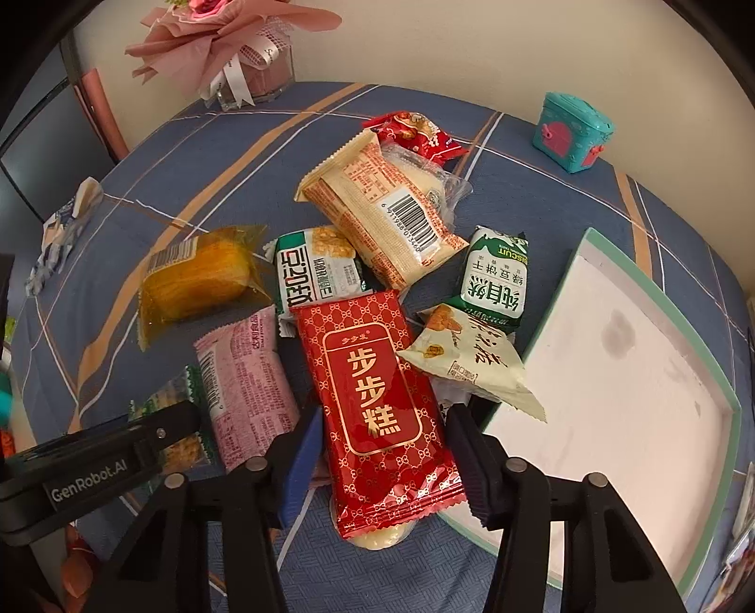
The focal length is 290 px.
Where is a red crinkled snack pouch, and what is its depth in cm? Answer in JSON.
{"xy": [394, 471], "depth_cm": 10.8}
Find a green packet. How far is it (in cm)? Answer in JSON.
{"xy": [494, 277], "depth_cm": 16.3}
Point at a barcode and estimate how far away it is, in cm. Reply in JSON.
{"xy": [407, 211], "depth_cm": 15.1}
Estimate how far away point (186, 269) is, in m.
0.146
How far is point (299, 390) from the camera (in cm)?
16.0
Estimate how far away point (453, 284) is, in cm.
18.8
